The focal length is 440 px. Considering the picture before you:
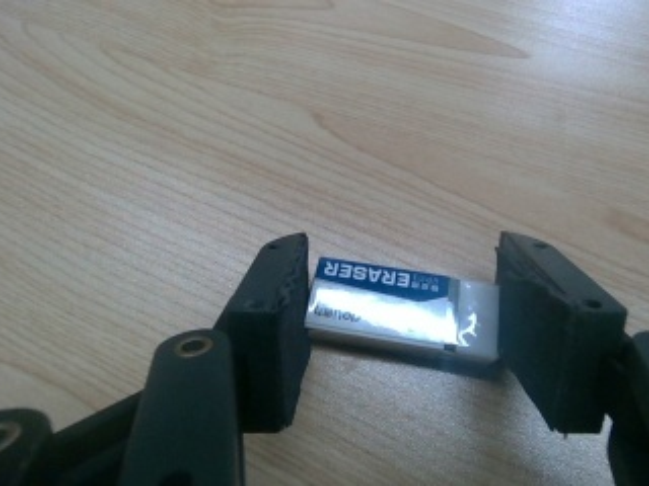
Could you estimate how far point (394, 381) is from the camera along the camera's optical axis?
10.2 cm

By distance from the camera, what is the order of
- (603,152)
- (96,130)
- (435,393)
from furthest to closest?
(96,130), (603,152), (435,393)

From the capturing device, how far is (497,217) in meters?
0.12

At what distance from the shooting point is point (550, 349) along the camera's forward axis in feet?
0.22

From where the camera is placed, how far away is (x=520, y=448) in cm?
9.3

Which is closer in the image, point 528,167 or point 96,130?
point 528,167

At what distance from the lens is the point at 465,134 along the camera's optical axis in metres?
0.13

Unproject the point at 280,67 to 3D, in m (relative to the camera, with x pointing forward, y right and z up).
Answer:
(0.148, -0.014, 0.058)

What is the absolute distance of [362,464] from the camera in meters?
0.10

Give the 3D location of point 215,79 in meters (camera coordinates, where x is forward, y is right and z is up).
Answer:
(0.149, -0.035, 0.054)

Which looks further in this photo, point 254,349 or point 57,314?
point 57,314

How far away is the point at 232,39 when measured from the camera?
15.6cm

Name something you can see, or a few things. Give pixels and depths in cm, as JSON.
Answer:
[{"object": "eraser", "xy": [396, 308], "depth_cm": 9.4}]

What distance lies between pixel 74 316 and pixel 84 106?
7.1 centimetres

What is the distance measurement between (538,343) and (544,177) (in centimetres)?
6.7

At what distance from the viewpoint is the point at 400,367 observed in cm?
10.4

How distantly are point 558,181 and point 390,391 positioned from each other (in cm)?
7.6

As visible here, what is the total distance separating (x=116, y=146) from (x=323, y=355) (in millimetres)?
91
